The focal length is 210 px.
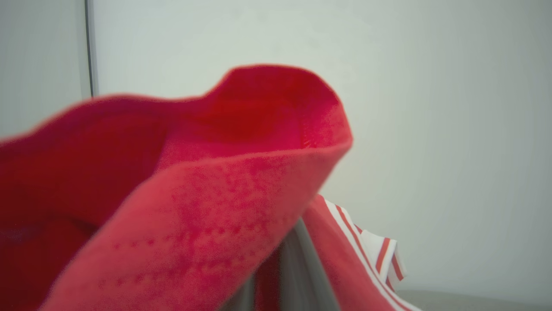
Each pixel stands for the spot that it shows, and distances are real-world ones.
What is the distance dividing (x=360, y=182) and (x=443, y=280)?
1.019ft

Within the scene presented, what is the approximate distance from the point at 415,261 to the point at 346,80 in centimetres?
46.2

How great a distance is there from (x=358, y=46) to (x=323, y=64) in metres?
0.079

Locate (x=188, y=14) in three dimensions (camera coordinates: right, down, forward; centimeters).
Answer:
(-23.7, -42.5, 55.6)

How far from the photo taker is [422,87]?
429 mm

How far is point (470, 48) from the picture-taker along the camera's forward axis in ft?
1.267

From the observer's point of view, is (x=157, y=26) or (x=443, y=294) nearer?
(x=443, y=294)

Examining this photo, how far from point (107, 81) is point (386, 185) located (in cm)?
90.0

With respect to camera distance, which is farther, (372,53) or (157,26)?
(157,26)

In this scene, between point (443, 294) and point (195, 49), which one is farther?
point (195, 49)

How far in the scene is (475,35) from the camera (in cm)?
37.8

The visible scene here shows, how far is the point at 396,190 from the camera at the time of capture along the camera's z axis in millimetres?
488

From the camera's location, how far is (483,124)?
40.7cm

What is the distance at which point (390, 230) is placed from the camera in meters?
0.508

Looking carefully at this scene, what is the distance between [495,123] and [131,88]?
3.129 feet

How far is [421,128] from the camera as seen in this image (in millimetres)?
446

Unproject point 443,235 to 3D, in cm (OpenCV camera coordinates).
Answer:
(38.8, 14.6, 47.2)

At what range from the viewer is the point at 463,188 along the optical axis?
17.41 inches

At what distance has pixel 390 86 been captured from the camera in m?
0.447

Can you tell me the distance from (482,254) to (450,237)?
79mm

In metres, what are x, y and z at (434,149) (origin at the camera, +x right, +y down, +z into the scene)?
(0.345, -0.049, 0.446)
